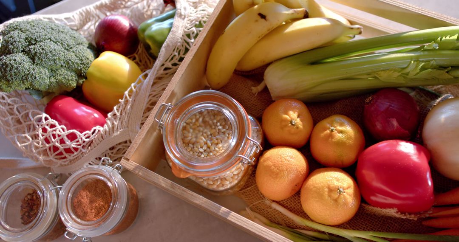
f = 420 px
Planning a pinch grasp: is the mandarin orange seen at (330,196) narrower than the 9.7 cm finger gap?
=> yes
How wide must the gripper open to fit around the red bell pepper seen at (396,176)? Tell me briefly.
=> The red bell pepper seen at (396,176): about 9.1 cm.
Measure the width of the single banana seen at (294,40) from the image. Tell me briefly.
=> 3.8 cm or so.
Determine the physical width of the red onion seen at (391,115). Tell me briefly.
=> Maybe 6.6 cm.
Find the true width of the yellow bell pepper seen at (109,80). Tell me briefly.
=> Roughly 7.9 cm.
